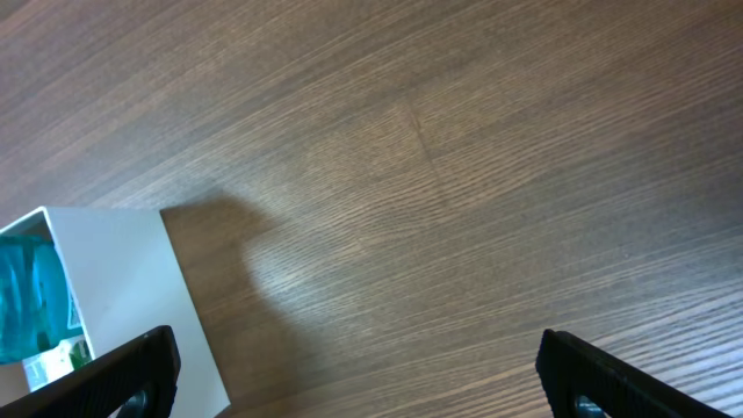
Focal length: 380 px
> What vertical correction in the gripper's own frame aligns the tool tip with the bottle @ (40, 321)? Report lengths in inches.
The gripper should go 3.5 inches down.
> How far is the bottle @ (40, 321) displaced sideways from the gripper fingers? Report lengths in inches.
I'd say 8.0 inches left.
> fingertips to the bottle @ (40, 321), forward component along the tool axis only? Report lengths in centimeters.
10.7 centimeters from the fingertips.
